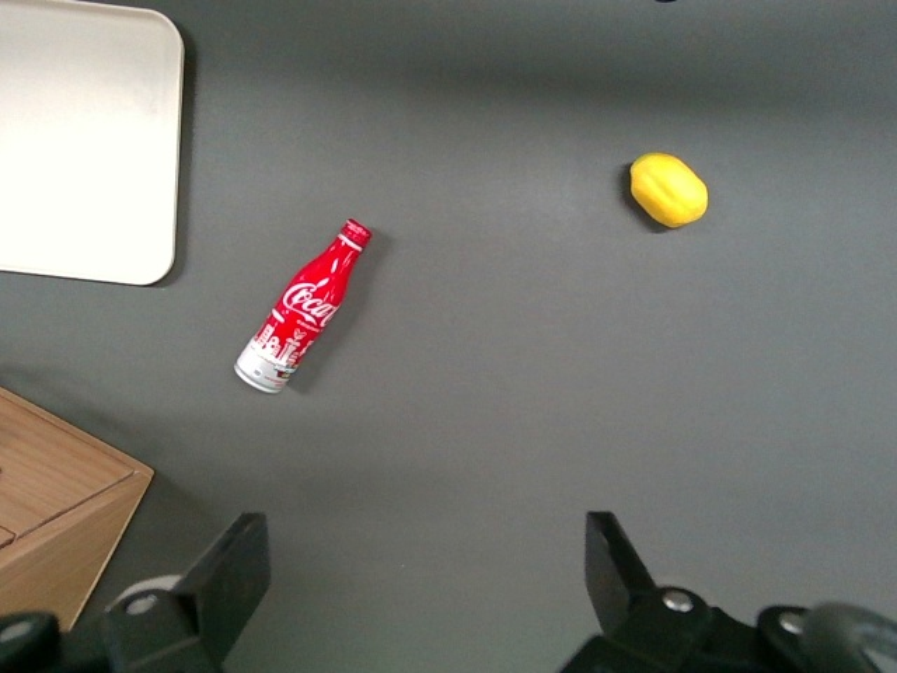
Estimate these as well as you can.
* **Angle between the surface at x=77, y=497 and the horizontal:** 89 deg
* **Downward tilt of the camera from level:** 84 deg
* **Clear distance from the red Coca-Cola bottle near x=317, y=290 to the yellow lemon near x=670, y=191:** 25.4 centimetres
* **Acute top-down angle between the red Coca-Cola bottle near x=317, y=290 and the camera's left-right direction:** 53 deg
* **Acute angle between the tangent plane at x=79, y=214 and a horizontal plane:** 0 deg
